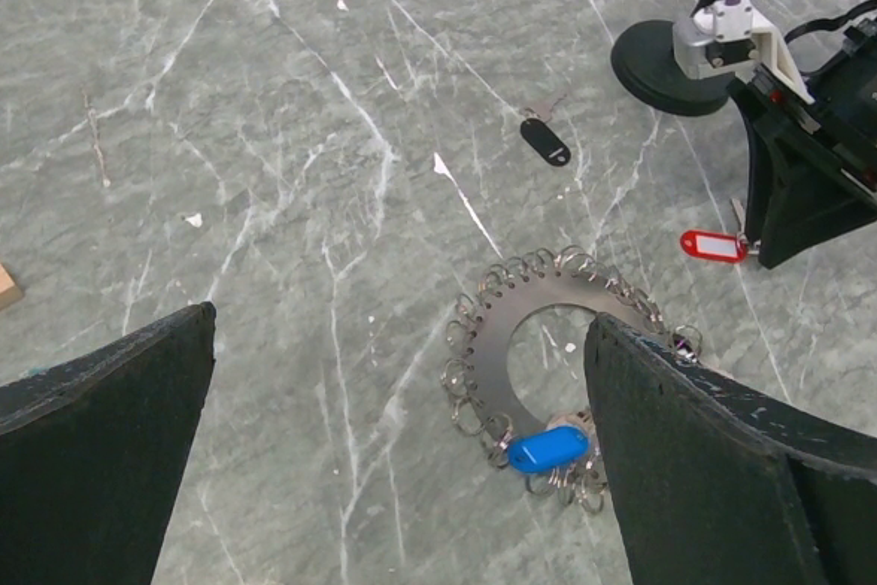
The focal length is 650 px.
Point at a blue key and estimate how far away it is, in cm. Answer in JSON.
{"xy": [548, 449], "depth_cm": 35.3}
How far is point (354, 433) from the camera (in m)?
0.365
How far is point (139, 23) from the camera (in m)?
0.521
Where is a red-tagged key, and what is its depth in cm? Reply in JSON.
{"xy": [710, 245], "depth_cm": 47.1}
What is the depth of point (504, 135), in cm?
50.6
